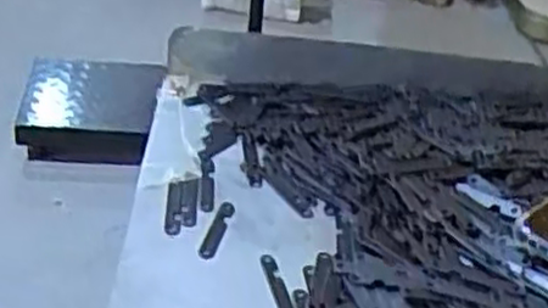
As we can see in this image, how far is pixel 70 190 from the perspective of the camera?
6.252 ft

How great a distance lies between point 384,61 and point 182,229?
0.723 ft

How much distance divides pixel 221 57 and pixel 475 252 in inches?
9.81

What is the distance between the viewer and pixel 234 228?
0.53m

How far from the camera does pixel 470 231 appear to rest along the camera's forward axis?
520mm

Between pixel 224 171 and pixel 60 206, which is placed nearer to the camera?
pixel 224 171

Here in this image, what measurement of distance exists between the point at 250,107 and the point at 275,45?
0.05 metres

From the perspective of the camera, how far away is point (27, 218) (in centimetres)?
185.2

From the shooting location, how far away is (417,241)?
1.676ft

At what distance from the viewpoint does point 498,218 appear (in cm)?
52.2

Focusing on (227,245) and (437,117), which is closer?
(227,245)

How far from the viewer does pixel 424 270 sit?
48.6 cm

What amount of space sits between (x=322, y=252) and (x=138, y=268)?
0.10 m

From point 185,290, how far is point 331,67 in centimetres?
24.4

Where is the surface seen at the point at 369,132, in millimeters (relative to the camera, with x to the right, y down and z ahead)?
(63, -14, 603)

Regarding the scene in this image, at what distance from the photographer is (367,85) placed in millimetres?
654

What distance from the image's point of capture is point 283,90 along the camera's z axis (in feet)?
2.12

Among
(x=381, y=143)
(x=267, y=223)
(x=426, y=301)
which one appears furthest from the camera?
(x=381, y=143)

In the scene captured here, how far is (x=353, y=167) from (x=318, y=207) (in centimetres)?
4.0

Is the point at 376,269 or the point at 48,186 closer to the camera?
the point at 376,269

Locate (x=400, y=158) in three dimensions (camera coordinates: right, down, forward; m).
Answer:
(0.078, 0.003, 0.567)

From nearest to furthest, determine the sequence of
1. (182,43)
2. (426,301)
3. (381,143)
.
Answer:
(426,301) → (381,143) → (182,43)

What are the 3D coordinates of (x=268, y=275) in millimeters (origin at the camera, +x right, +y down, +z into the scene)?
(-3, 66, 496)
